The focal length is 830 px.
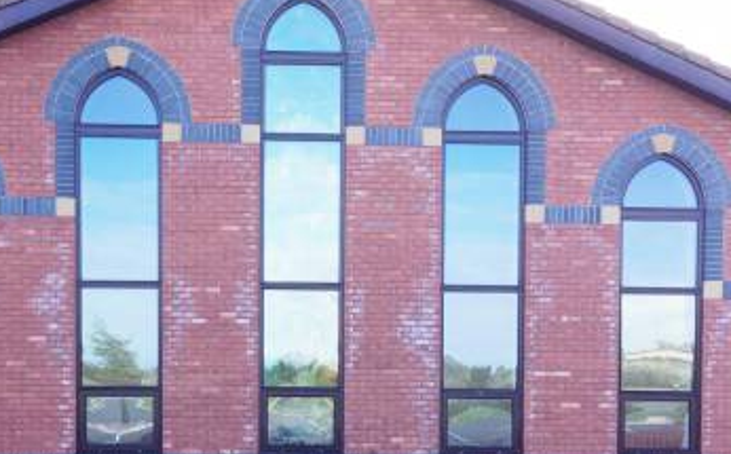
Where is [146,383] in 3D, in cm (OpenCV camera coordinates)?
(-249, 178, 929)

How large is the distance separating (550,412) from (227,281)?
3981mm

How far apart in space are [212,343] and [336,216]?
202cm

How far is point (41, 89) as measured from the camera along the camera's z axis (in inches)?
355

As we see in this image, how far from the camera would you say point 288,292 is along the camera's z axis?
9512mm

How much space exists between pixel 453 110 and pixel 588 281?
8.15 feet

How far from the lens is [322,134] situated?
9.52 m

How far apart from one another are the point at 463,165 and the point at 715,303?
3254 millimetres

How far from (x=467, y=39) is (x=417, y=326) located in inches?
131

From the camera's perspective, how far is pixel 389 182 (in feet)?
31.3

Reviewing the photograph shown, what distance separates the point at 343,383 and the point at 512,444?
208cm

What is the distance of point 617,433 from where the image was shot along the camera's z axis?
32.4ft

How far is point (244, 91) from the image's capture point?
9350mm

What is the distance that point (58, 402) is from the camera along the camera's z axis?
9066mm

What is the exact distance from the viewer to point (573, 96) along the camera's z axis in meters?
9.79

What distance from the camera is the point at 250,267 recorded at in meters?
9.35

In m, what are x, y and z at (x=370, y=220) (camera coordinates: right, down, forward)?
(0.05, -0.07, 9.52)

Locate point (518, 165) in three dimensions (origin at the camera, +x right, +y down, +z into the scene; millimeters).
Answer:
(1741, -704, 9794)
